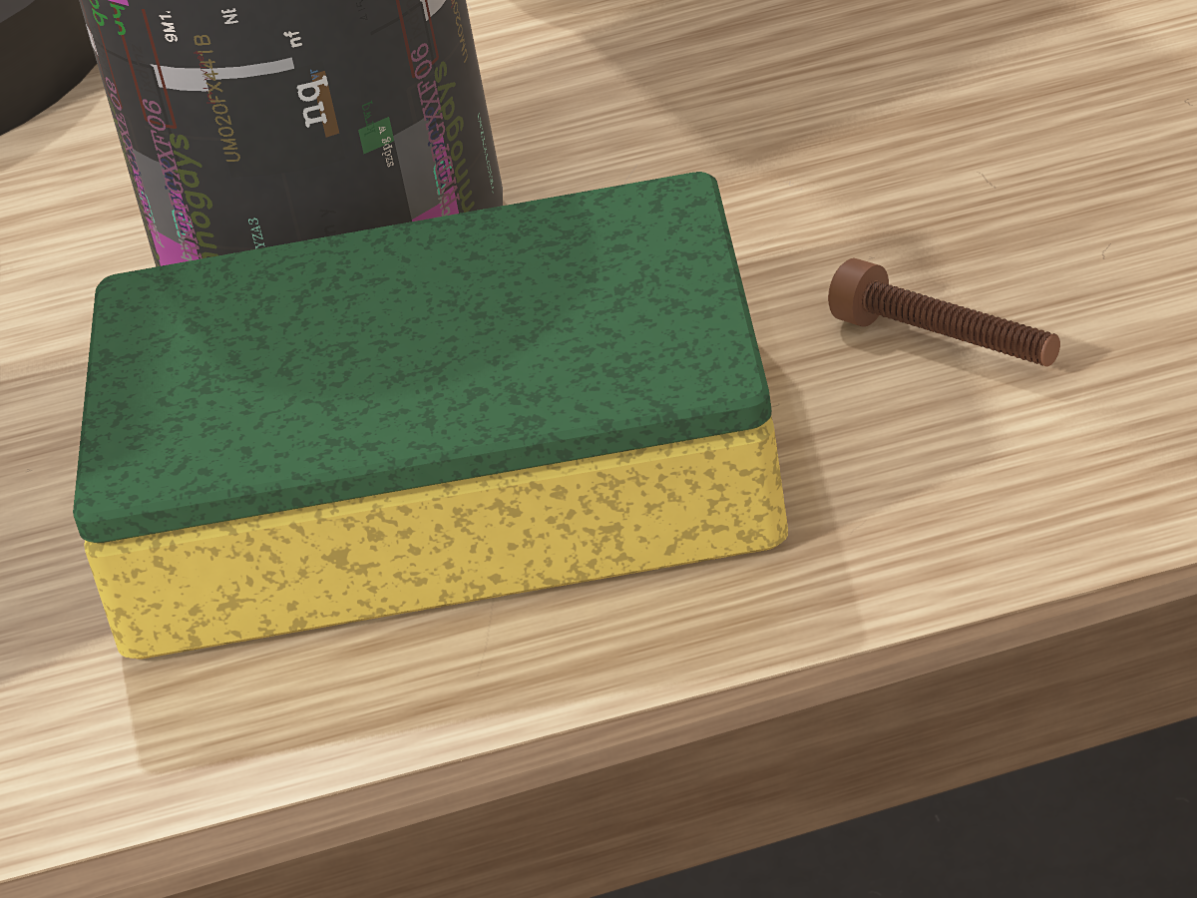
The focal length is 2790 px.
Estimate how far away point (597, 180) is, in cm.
55.6
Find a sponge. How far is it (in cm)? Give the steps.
Pixel: (423, 417)
Edge pixels: (77, 475), (759, 355)
Span in pixels = sqrt((759 - 77)**2 + (475 - 355)**2) = 692 px
True span ~ 11.0 cm
Depth = focal length * true span / span in pixels = 2790 * 11.0 / 692 = 44.3 cm
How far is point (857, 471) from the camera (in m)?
0.468
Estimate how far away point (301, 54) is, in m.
0.487
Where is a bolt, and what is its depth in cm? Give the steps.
Pixel: (876, 297)
Edge pixels: (830, 283), (1058, 352)
Span in pixels = sqrt((1058 - 830)**2 + (352 - 283)**2) = 238 px
True span ~ 4.4 cm
Depth = focal length * true span / span in pixels = 2790 * 4.4 / 238 = 51.6 cm
